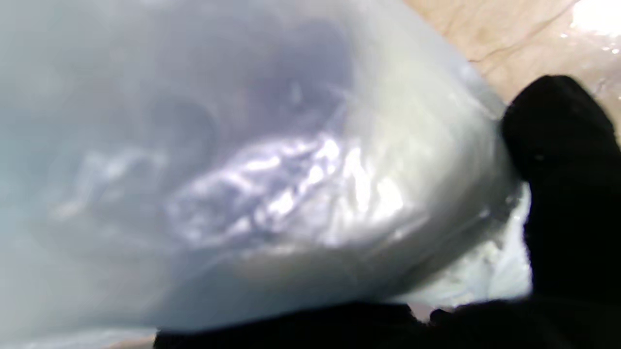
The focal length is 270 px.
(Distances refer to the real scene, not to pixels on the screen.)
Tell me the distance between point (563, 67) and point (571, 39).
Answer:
0.020 metres.
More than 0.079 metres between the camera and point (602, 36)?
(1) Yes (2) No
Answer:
1
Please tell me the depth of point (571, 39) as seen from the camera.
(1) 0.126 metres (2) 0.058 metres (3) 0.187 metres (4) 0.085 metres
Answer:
1
